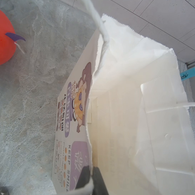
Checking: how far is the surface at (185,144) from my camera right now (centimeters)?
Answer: 16.7 cm
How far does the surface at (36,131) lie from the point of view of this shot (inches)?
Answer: 11.9 in
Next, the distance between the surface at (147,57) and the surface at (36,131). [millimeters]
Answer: 298 mm
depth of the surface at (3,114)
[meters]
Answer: 0.276 m
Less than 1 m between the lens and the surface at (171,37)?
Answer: yes
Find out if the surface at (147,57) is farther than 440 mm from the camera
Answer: no
